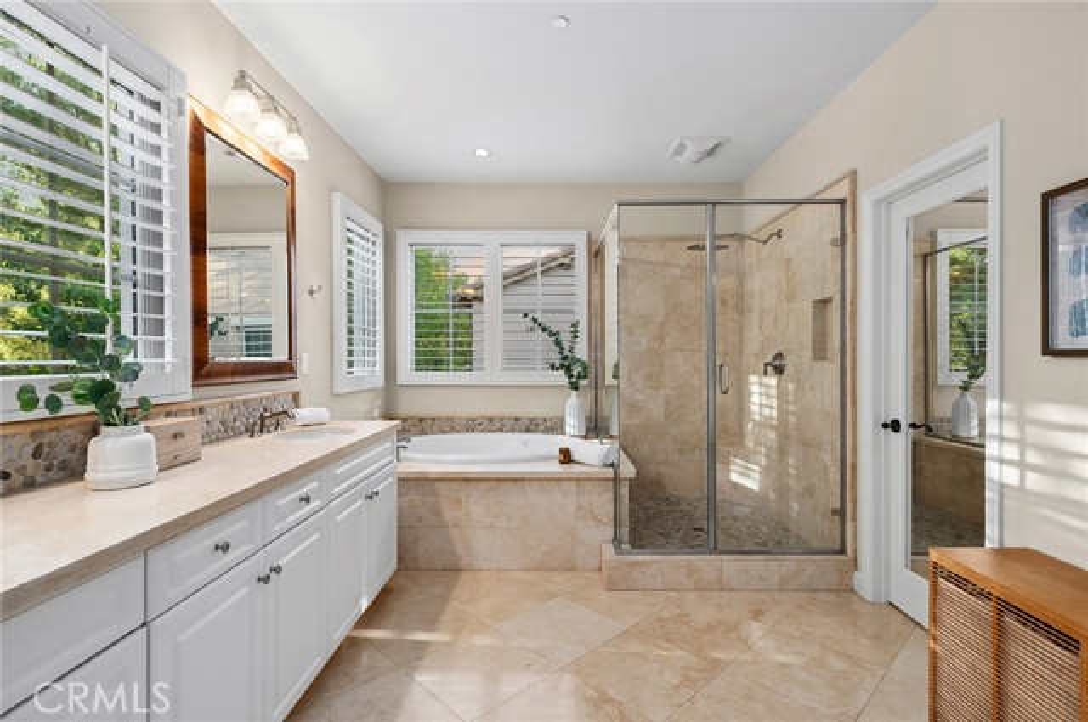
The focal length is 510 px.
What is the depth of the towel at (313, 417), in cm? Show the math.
Endpoints: (292, 418), (330, 415)
True size: about 20.2 cm
Size in pixels = sqrt((330 - 292)^2 + (418 - 415)^2) = 38 px
Depth = focal length * true size / size in pixels = 510 * 20.2 / 38 = 271.1 cm
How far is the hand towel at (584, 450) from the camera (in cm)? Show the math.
Endpoints: (558, 450), (618, 455)
True size: about 37.9 cm
Size in pixels = sqrt((618 - 558)^2 + (455 - 450)^2) = 60 px
Depth = focal length * true size / size in pixels = 510 * 37.9 / 60 = 322.1 cm
